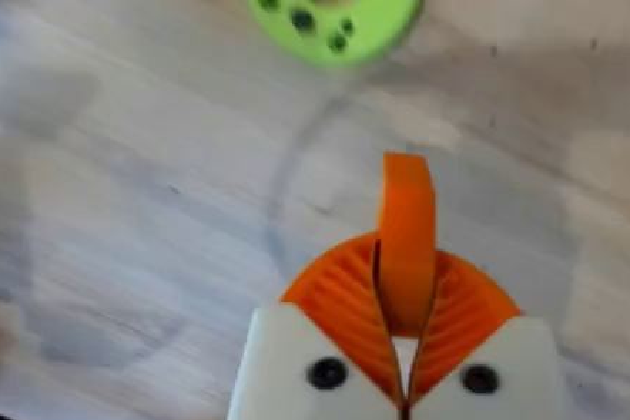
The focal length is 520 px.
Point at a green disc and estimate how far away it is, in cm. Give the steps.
Position in the image: (341, 33)
Edges: (267, 32), (404, 32)
Apparent size = 404 − 267 = 137 px
Actual size ≈ 6.8 cm
Distance = focal length × actual size / apparent size = 520 × 6.8 / 137 = 25.8 cm
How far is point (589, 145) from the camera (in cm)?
28.4
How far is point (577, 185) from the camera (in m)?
0.290
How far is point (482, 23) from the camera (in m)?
0.270
